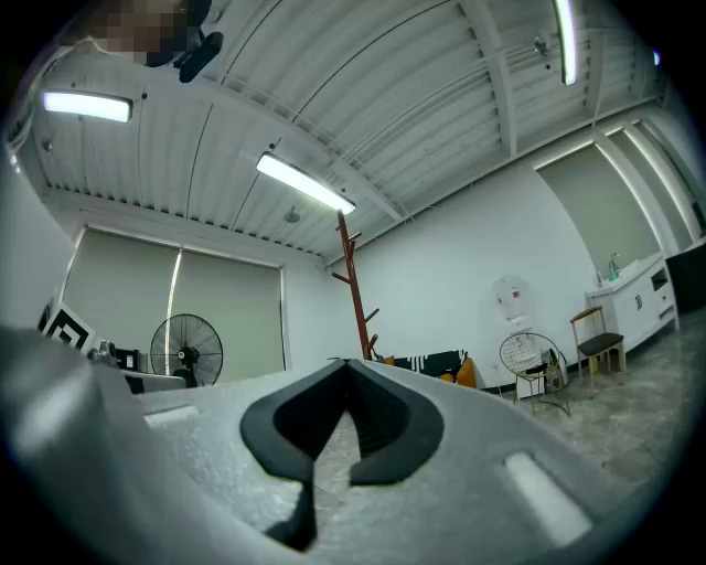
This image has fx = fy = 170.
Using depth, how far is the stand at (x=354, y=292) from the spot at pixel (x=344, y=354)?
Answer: 2.6 m
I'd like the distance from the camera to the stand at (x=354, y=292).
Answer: 0.7 m
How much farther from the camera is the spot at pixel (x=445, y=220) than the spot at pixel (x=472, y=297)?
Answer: 0.4 m
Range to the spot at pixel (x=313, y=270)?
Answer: 3.4 m
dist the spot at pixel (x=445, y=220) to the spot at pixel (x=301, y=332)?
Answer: 2.9 m
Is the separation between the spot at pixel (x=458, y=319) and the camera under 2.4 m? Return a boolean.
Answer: true
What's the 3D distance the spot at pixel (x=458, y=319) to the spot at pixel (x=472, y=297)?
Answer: 0.3 m
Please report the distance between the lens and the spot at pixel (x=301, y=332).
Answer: 2.7 m
